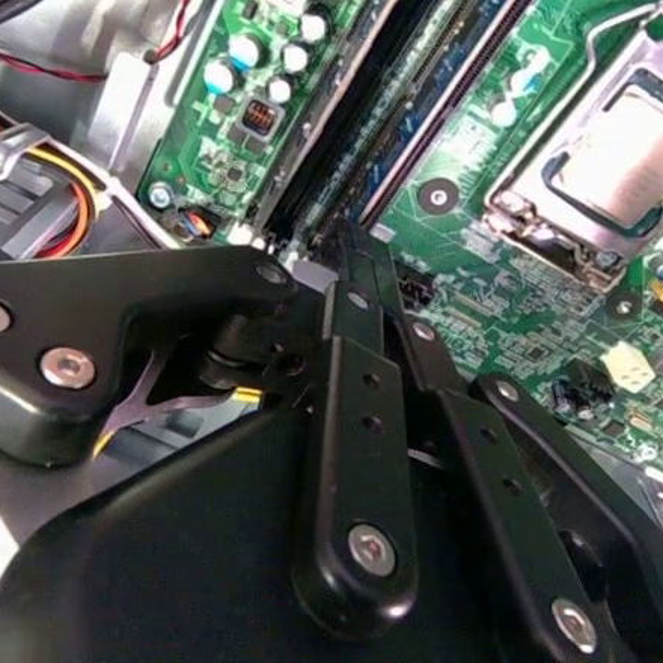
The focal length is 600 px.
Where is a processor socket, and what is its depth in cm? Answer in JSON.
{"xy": [620, 158], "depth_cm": 16.5}
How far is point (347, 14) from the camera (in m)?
0.152
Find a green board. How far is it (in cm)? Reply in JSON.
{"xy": [214, 172], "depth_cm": 18.2}
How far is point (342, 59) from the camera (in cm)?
15.1
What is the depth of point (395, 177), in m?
0.178
